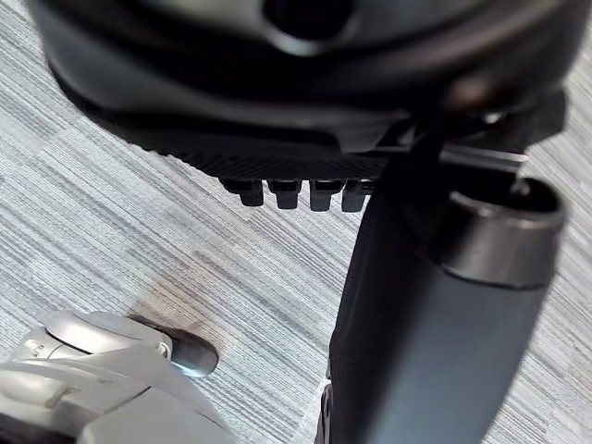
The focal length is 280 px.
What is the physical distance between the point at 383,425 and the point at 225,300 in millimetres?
527

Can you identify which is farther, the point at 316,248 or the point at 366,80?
the point at 316,248

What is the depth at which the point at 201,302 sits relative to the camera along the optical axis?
52.4 cm

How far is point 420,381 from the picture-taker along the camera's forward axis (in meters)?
0.042

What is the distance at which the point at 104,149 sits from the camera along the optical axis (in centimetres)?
52.7

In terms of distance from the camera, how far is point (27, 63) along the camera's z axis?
1.704 ft

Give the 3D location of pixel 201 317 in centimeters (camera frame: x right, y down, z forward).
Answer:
(-20.0, 15.3, 52.0)

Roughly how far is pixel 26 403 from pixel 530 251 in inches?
8.73

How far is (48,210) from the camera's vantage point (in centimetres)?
48.8

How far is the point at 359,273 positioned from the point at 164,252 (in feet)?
1.787

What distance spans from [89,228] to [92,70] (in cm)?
57.8

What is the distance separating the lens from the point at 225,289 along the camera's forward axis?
0.539 meters

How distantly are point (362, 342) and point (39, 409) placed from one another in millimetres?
186

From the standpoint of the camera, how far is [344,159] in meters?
0.054

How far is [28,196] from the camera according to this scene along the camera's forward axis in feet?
1.586

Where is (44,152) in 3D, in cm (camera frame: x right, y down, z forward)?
(-48.1, -15.5, 50.1)

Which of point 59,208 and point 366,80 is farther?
point 59,208

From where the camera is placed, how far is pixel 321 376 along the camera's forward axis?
0.562 meters

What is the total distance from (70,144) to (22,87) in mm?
148

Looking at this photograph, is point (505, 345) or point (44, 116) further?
point (44, 116)

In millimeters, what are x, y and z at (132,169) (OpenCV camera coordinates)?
(-337, -129, 533)
